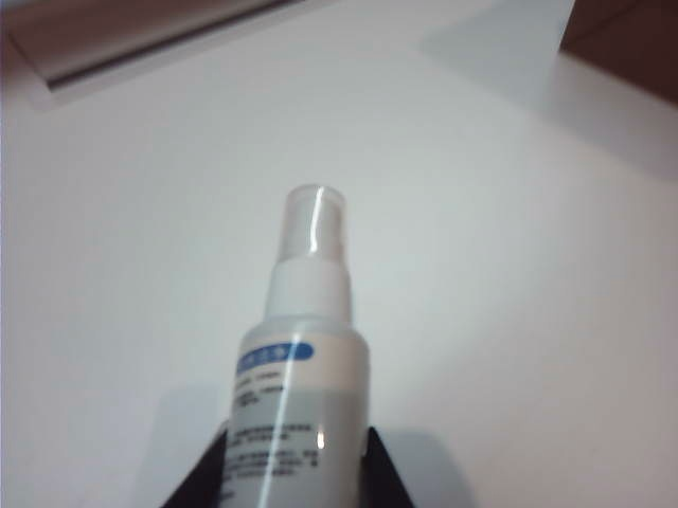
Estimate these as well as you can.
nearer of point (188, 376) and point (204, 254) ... Point (188, 376).
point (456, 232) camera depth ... 0.232m.
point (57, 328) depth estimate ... 0.201m.
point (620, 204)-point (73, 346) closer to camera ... Point (73, 346).
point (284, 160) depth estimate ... 0.266m.
